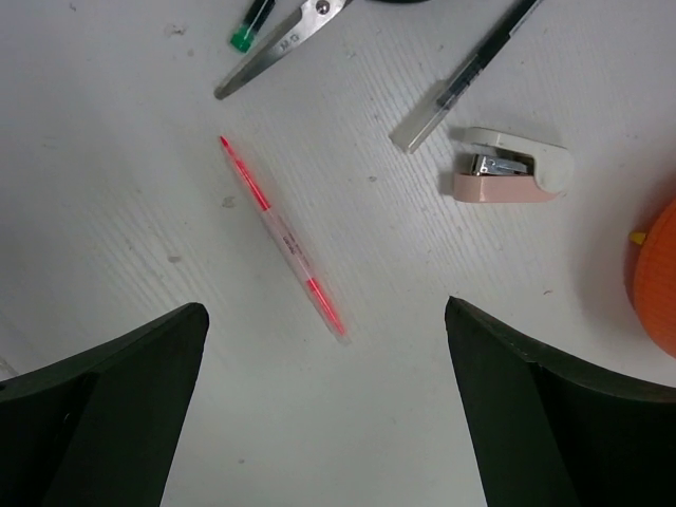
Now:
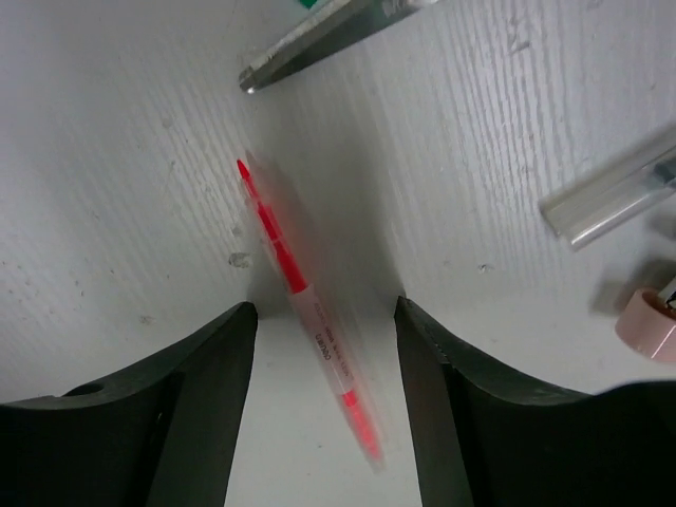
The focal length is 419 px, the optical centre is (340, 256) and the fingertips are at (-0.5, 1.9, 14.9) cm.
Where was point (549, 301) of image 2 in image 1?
[414, 192]
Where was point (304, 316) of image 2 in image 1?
[272, 225]
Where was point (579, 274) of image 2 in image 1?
[425, 172]
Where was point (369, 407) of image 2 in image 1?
[328, 293]
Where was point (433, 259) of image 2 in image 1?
[342, 179]
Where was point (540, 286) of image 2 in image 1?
[406, 184]
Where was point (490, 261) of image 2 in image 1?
[373, 174]
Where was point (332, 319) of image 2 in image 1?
[290, 227]
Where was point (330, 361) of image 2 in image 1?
[295, 255]
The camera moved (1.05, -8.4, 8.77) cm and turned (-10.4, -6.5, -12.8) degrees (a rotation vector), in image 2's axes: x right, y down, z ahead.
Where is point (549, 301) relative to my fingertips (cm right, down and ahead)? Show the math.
In image 1: (414, 192)
Lens distortion: small
With the camera's turn undone = (414, 192) rotated by (10.4, 6.5, 12.8) degrees = (491, 134)
Disparity in y = 134 - 301 = -167 px
Pixels from centre = 134 - 256 = -122 px
Depth = (focal length × move down - pixels from centre × move ahead) / disparity = (419 × (-8.4) - (-122) × 8.77) / (-167) = (-3519.6 - (-1069.94)) / (-167) = -2449.66 / (-167) = 14.7 cm
Right of the camera = (x - centre x) × depth / focal length = (549 - 340) × 14.7 / 419 = 7.3 cm
Down from the camera = (y - centre y) × depth / focal length = (301 - 256) × 14.7 / 419 = 1.6 cm
From the fingertips = (right, down, depth) - fingertips = (7.3, 1.6, 14.7) - (-0.5, 1.9, 14.9) = (7.8, -0.3, -0.2) cm
Would closing now pinch that exact spot? no
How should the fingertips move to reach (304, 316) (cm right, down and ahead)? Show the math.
In image 1: (272, 225)
Lens distortion: small
With the camera's turn undone = (272, 225) rotated by (10.4, 6.5, 12.8) degrees = (336, 138)
Disparity in y = 138 - 316 = -178 px
Pixels from centre = 138 - 256 = -118 px
Depth = (focal length × move down - pixels from centre × move ahead) / disparity = (419 × (-8.4) - (-118) × 8.77) / (-178) = (-3519.6 - (-1034.86)) / (-178) = -2484.74 / (-178) = 14.0 cm
Right of the camera = (x - centre x) × depth / focal length = (304 - 340) × 14.0 / 419 = -1.2 cm
Down from the camera = (y - centre y) × depth / focal length = (316 - 256) × 14.0 / 419 = 2.0 cm
From the fingertips = (right, down, depth) - fingertips = (-1.2, 2.0, 14.0) - (-0.5, 1.9, 14.9) = (-0.7, 0.1, -0.9) cm
Would closing now pinch that exact spot? yes
